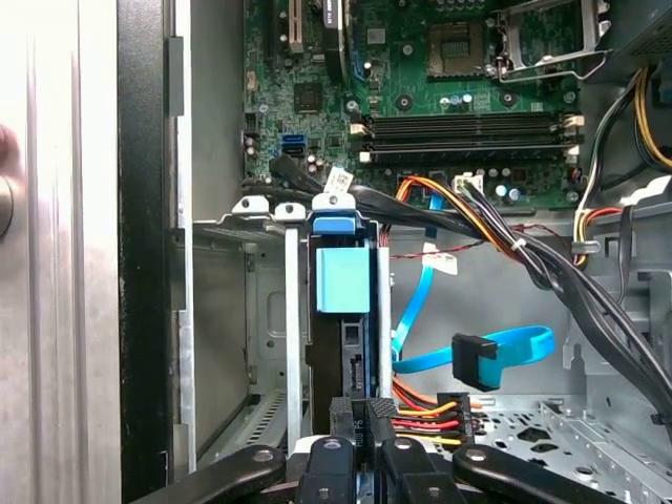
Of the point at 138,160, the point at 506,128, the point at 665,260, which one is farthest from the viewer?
the point at 506,128

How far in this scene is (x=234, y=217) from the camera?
7.03 inches

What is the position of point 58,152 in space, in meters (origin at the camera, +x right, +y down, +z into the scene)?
(-0.232, -0.088, 0.347)

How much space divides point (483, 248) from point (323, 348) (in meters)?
0.193

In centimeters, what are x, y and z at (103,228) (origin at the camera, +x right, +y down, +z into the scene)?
(-19.0, -2.4, 34.3)

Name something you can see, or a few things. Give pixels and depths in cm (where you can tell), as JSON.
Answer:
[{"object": "blue data cable", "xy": [504, 353]}, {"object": "motherboard", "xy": [441, 95], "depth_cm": 30.5}, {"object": "disk", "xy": [340, 314], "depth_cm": 17.2}]

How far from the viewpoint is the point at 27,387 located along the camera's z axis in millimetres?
346

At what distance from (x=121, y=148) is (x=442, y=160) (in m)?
0.206

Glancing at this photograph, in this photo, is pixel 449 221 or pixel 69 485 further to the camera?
pixel 69 485

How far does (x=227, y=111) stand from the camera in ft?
0.898

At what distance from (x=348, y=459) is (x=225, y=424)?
17.2 centimetres

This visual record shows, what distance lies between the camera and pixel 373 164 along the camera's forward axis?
1.000 ft

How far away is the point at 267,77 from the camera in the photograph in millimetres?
314

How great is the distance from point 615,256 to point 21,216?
0.445 metres

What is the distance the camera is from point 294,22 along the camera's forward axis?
30.0 centimetres

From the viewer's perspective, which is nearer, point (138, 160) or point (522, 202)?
point (138, 160)

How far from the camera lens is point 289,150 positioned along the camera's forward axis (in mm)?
305

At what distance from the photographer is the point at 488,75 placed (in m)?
0.300
